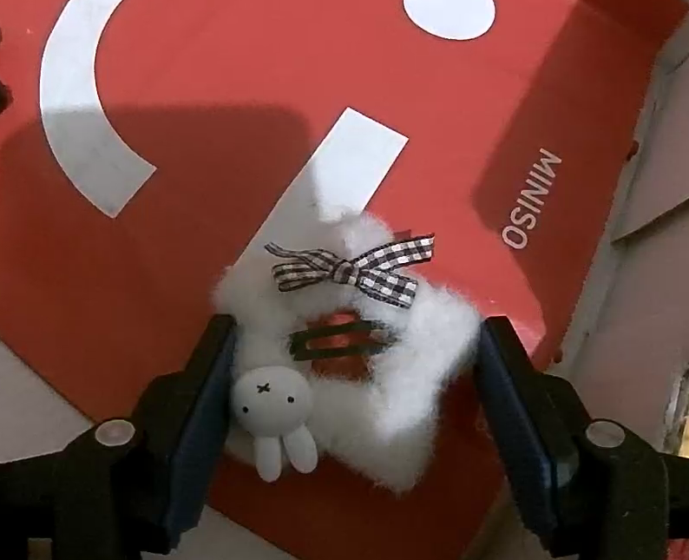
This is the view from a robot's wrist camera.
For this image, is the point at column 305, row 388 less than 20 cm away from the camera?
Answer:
yes
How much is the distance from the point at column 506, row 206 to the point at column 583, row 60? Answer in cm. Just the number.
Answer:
6.2
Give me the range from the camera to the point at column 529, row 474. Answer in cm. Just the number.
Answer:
8.0
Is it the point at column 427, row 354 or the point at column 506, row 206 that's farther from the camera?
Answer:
point at column 506, row 206
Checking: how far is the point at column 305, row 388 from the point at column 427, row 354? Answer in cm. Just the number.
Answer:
2.7
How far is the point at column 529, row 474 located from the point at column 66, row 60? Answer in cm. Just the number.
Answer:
16.1
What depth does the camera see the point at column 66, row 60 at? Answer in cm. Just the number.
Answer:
13.7
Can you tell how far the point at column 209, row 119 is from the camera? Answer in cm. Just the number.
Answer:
13.7
